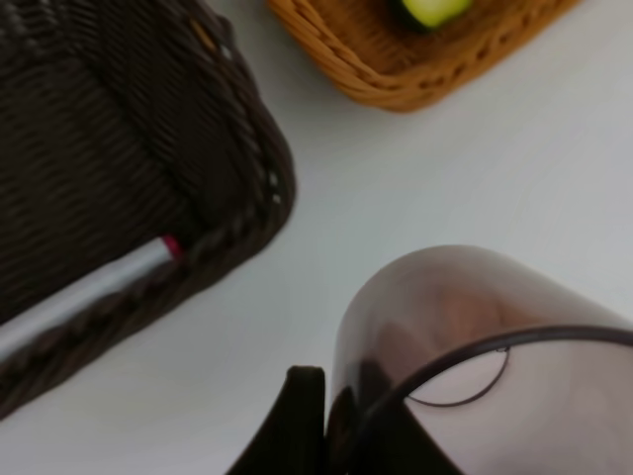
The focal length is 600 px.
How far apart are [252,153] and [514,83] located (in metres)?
0.19

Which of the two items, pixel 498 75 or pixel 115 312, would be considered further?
pixel 498 75

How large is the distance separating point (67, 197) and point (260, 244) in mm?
135

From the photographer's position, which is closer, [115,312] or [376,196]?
[115,312]

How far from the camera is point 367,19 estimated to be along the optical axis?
0.33 m

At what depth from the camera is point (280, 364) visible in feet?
0.96

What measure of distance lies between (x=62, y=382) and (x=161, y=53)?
14.1 cm

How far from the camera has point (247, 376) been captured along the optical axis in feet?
0.95

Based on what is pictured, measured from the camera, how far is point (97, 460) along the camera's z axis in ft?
0.90

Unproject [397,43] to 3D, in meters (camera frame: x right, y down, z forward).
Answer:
(0.044, -0.105, 0.332)

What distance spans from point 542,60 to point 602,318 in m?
0.14

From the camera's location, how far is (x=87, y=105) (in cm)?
30.3

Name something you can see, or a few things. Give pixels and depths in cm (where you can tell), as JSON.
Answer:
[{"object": "white marker", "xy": [94, 289], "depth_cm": 27.3}, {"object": "cup", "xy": [465, 336]}, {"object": "dark basket", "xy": [265, 163], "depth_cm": 21.5}]

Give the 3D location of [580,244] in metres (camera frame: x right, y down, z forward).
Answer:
(0.140, 0.005, 0.322)

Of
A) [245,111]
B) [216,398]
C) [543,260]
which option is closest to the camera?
[245,111]

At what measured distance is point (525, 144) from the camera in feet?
1.08

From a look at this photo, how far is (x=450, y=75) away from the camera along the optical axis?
0.935ft

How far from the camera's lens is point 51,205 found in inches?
11.51
